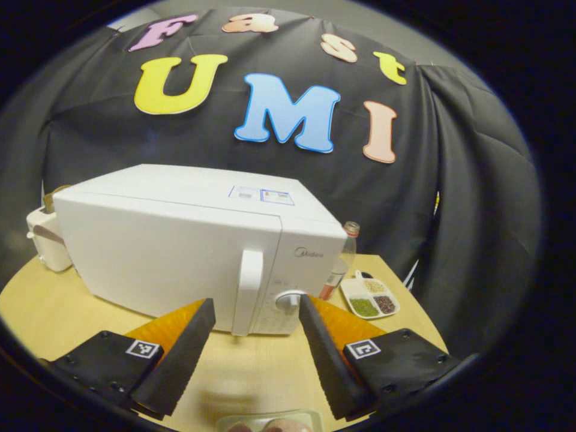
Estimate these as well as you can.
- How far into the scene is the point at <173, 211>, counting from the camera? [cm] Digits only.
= 17.4
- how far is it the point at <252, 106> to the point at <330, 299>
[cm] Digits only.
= 73.1
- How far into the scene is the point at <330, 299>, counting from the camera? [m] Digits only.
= 0.449
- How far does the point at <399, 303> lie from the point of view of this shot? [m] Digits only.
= 0.438
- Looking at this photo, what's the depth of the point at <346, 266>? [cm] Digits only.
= 36.6
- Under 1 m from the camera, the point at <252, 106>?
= yes
